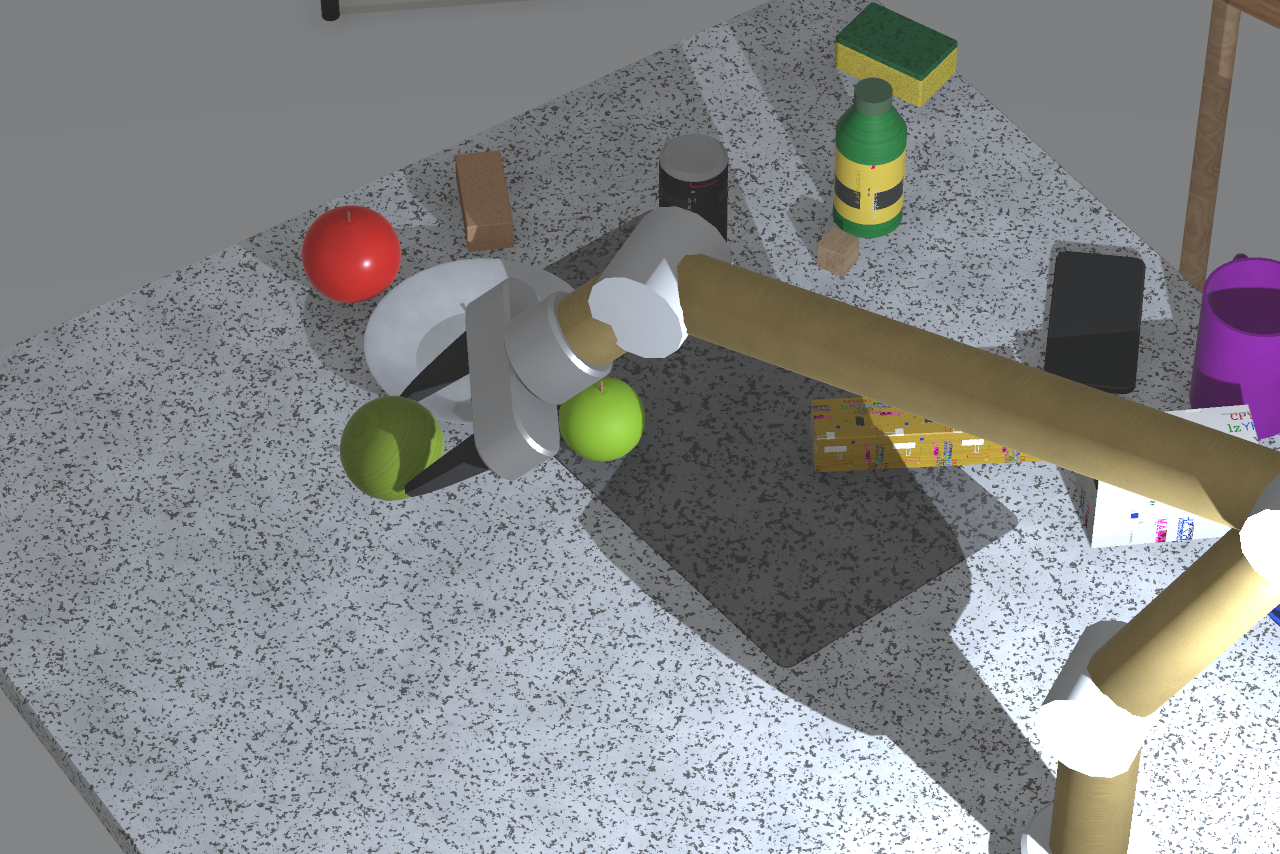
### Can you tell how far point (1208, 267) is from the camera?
about 4.33 m

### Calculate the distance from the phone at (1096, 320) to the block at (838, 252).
about 0.21 m

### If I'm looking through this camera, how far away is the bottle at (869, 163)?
about 3.25 m

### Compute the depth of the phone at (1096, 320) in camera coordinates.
about 3.23 m

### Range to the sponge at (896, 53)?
about 3.41 m

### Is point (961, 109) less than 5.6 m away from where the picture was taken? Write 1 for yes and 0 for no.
1

